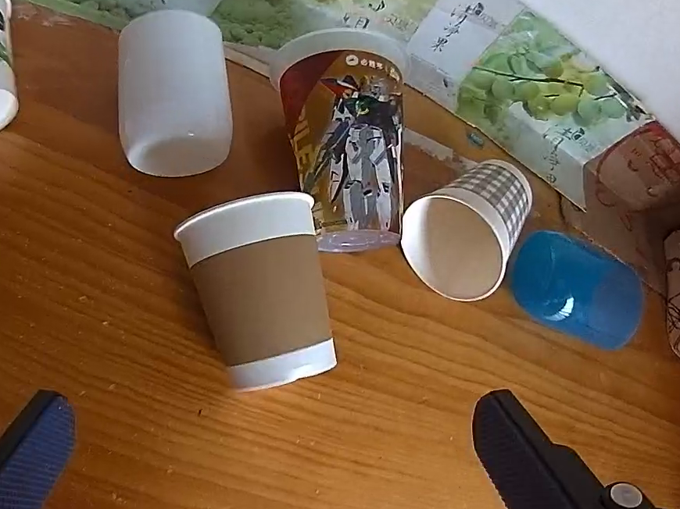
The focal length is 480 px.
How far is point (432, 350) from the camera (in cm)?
28.9
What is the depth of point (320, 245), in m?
0.273
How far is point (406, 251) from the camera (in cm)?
30.3
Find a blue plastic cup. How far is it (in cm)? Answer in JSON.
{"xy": [578, 290], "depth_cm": 28.2}
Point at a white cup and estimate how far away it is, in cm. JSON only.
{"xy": [173, 94], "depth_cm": 24.3}
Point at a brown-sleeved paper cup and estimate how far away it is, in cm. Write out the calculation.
Position in the image: (259, 290)
Endpoints: (238, 199), (284, 383)
Apparent span = sqrt((284 - 238)^2 + (383 - 199)^2) = 190 px
Actual span: about 8.4 cm
Distance = focal length * actual span / apparent span = 480 * 8.4 / 190 = 21.2 cm
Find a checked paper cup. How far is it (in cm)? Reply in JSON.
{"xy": [467, 228], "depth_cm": 27.2}
